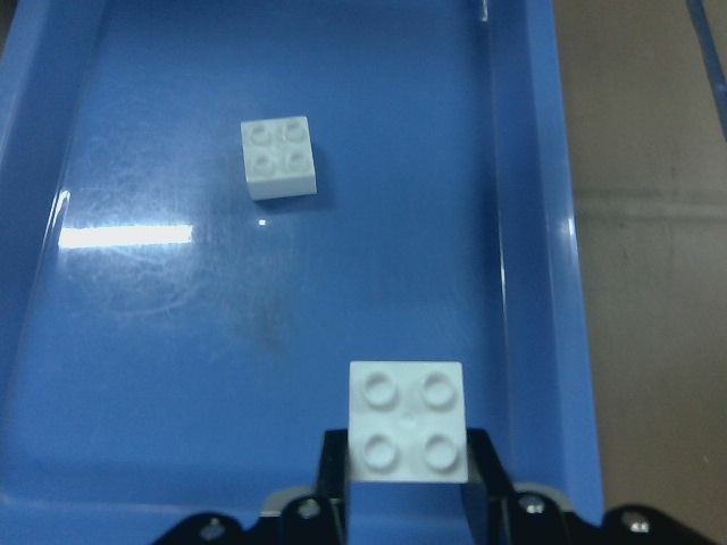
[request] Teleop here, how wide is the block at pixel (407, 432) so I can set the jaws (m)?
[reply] 0.031
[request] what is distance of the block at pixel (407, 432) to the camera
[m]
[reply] 0.141
